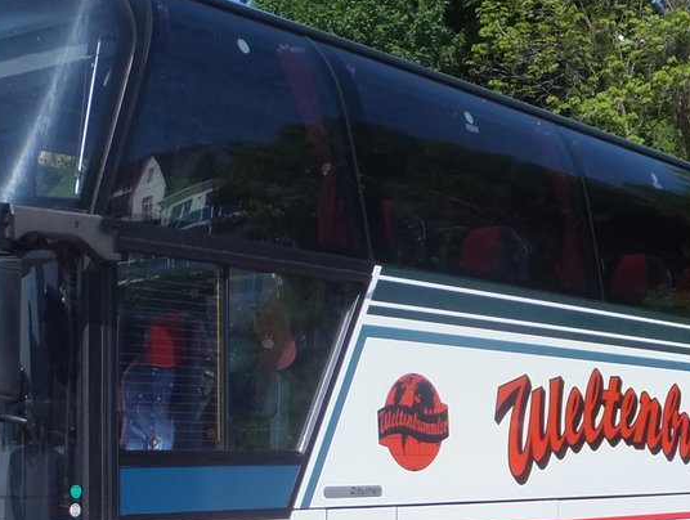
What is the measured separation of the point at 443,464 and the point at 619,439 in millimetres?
1936

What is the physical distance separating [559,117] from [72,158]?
14.5 ft

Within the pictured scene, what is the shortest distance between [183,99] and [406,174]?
5.45 feet

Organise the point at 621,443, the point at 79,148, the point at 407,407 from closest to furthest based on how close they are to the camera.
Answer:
the point at 79,148, the point at 407,407, the point at 621,443

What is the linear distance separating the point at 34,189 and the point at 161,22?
1.03 m

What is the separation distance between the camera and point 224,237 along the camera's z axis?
21.4 ft

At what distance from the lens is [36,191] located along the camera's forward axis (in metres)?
5.82

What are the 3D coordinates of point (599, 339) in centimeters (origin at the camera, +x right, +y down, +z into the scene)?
(150, 47, 915)

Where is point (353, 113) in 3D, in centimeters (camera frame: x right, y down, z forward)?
(4, -71, 755)

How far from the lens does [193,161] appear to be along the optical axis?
6438 millimetres

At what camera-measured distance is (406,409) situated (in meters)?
7.51

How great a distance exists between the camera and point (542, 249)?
8723mm

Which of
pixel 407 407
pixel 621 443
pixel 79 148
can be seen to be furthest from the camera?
pixel 621 443

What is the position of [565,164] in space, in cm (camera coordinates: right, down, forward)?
(131, -56, 927)

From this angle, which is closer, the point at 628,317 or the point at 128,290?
the point at 128,290

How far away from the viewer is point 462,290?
7.98 metres

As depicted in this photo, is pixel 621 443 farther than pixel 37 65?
Yes

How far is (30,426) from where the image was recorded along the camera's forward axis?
5.61 meters

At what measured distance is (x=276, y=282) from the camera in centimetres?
677

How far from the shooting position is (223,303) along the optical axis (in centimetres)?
648

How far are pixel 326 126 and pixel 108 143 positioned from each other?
5.13 ft

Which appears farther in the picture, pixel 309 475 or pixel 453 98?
pixel 453 98

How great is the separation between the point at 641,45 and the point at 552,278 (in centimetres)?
2088
